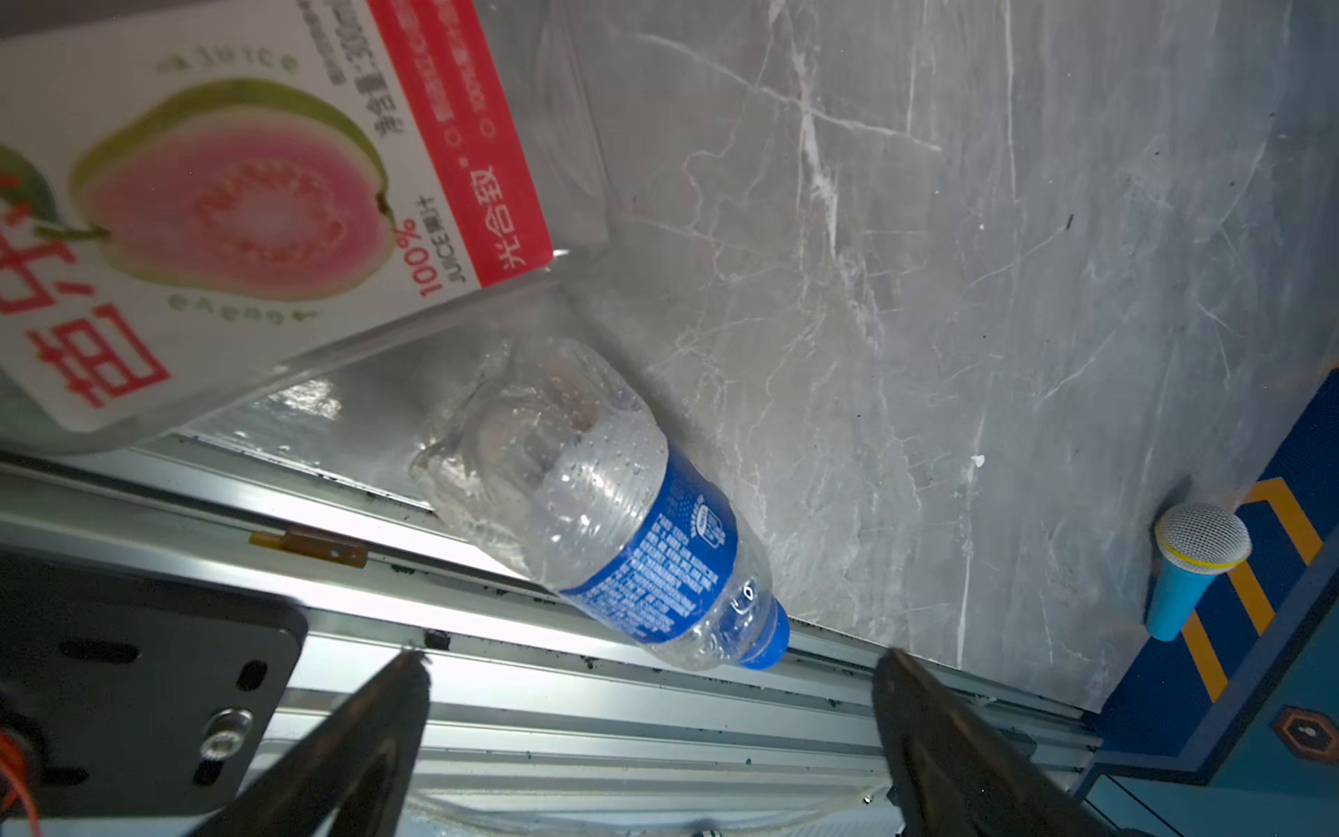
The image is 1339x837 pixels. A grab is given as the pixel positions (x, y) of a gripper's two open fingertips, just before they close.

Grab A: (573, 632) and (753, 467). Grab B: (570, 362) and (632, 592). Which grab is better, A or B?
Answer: A

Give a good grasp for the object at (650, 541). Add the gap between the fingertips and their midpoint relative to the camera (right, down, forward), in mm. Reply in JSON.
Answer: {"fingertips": [[547, 603], [697, 416]], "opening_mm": 75, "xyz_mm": [-10, 31, 154]}

